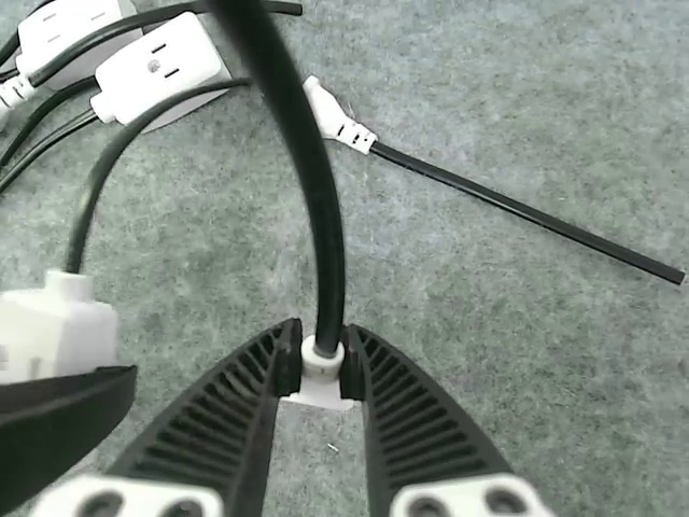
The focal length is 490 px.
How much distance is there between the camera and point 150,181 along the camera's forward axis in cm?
22.9

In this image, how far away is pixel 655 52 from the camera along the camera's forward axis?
0.744 feet

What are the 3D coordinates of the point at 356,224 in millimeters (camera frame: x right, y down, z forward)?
(8, -13, 212)

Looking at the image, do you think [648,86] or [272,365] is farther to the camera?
[648,86]

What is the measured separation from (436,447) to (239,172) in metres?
0.17

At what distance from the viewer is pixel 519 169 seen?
212 mm

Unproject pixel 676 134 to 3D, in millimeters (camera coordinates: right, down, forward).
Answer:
(146, -52, 211)

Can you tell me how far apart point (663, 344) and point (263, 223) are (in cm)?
16.7

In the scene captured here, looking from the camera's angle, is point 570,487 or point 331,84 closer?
point 570,487

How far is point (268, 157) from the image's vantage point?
0.741 ft

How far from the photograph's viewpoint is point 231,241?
0.710ft

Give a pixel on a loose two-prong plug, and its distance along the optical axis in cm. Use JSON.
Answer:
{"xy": [339, 117], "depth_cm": 21.4}

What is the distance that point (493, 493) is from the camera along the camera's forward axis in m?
0.08

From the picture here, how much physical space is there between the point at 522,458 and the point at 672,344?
72 mm

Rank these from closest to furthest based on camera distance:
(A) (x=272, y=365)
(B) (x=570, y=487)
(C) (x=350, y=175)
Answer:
(A) (x=272, y=365), (B) (x=570, y=487), (C) (x=350, y=175)

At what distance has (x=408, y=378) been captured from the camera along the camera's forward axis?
106 mm

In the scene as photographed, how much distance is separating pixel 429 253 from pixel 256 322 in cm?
7.7

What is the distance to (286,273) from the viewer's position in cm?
20.9

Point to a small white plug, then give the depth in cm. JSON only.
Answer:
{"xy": [320, 386], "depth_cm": 12.7}
